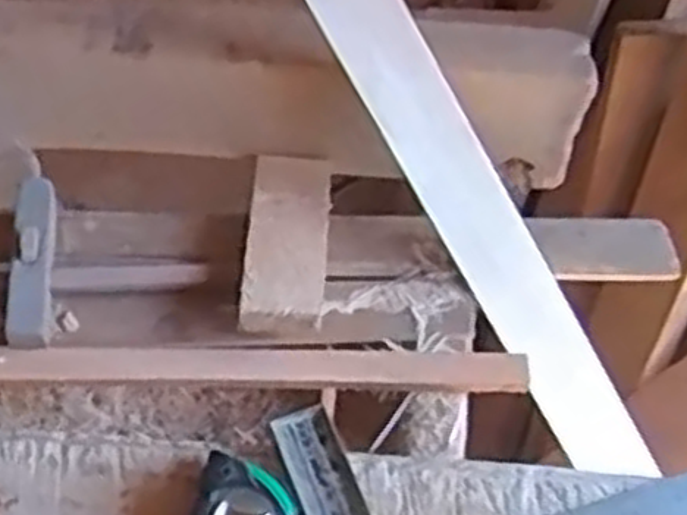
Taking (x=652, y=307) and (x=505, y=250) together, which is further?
(x=652, y=307)

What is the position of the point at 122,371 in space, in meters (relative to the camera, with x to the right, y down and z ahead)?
(-0.178, 0.092, 0.832)

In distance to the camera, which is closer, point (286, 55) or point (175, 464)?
point (175, 464)

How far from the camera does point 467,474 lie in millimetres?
682

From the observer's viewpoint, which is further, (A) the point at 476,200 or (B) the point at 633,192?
(B) the point at 633,192

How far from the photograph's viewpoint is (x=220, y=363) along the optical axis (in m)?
0.836

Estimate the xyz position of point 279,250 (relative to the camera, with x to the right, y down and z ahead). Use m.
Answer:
(-0.052, -0.006, 0.853)

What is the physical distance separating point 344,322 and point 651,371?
1.195 ft

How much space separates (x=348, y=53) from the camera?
2.659ft

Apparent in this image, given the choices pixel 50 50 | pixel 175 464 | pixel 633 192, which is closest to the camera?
pixel 175 464

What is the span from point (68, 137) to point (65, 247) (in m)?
0.094

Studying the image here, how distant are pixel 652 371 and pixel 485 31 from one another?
391mm

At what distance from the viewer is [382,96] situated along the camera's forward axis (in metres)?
0.825

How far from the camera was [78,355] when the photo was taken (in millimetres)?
825

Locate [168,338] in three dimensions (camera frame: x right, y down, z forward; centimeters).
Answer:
(-14.3, 6.5, 84.3)

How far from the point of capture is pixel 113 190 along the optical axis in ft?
4.502

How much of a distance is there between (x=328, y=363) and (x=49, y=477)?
25.9 cm

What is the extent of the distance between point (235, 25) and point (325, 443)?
357mm

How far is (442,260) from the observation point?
2.951ft

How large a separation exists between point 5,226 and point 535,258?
1.449ft

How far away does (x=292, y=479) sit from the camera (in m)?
0.653

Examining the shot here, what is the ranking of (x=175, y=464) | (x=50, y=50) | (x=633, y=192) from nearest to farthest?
(x=175, y=464), (x=50, y=50), (x=633, y=192)

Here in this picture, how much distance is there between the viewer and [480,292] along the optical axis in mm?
872
